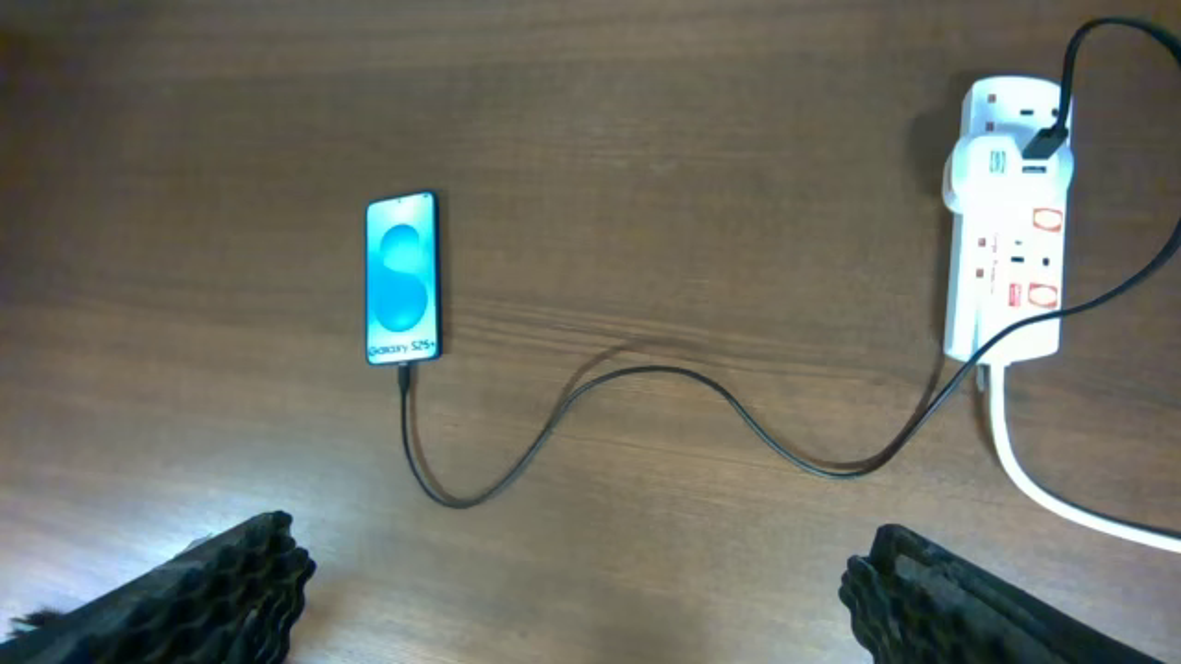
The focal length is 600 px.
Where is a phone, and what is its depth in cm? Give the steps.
Location: (403, 214)
Edge pixels: (400, 196), (403, 362)
Size in pixels = sqrt((403 - 400)**2 + (362 - 196)**2) = 166 px
True size ~ 15.9 cm
Distance = focal length * true size / size in pixels = 600 * 15.9 / 166 = 57.5 cm
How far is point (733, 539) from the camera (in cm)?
45.1
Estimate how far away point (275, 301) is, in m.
0.60
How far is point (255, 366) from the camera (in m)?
0.59
